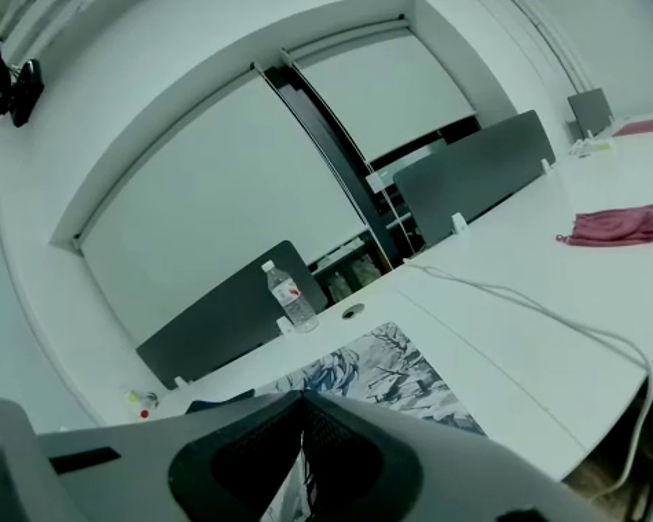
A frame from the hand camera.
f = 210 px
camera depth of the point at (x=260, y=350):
24in
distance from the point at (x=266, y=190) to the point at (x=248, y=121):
12in
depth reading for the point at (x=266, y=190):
30in
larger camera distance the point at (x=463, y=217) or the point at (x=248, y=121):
the point at (x=248, y=121)
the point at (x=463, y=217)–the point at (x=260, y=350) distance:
31in
